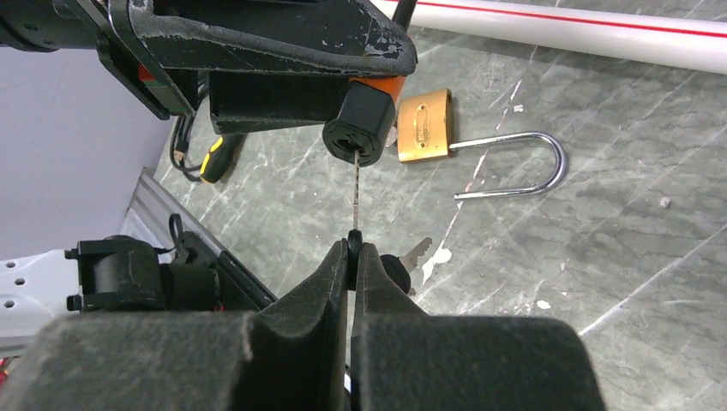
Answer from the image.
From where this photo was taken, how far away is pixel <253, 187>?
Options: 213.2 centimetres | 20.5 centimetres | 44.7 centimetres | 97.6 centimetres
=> 44.7 centimetres
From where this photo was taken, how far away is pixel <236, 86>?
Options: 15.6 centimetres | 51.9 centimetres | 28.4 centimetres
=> 15.6 centimetres
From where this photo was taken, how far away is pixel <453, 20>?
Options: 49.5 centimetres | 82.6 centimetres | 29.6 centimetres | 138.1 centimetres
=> 29.6 centimetres
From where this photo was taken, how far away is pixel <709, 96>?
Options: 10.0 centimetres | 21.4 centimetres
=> 21.4 centimetres
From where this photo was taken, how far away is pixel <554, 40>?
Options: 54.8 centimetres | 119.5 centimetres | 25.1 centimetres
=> 25.1 centimetres
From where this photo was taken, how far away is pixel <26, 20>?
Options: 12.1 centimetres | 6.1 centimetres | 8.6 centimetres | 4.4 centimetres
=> 12.1 centimetres
